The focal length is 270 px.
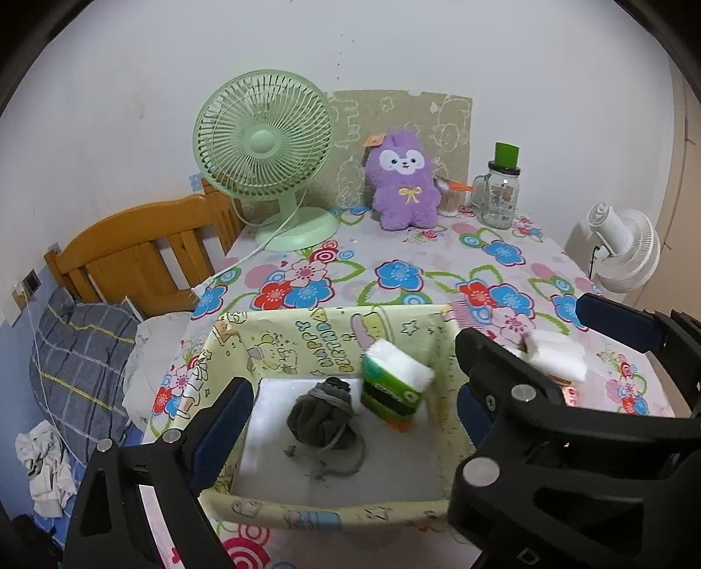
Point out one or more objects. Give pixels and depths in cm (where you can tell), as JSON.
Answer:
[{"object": "plain white wall", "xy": [132, 110]}, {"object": "tissue pack", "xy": [394, 385], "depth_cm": 18.7}, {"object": "wooden bed headboard", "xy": [145, 258], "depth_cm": 61.8}]

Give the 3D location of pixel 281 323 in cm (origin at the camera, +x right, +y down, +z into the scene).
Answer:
(-5.8, 1.5, 21.5)

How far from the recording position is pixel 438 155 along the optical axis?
540mm

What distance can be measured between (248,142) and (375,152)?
274 millimetres

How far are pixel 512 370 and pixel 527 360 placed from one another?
0.226 metres

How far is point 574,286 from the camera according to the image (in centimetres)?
35.8

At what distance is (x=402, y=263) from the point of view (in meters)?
0.425

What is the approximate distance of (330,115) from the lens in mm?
328

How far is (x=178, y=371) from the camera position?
0.940 ft

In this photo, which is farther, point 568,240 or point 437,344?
point 568,240

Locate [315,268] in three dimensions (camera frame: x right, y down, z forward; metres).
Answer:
(-0.062, -0.062, 0.435)

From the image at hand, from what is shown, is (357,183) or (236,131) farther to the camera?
(357,183)

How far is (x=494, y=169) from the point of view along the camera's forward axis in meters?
0.442

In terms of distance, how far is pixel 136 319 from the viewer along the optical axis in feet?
2.238

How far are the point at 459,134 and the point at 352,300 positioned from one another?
487 millimetres

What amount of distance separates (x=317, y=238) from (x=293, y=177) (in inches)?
5.49

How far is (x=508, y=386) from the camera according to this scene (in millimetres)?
69

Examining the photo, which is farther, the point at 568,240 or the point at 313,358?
the point at 568,240
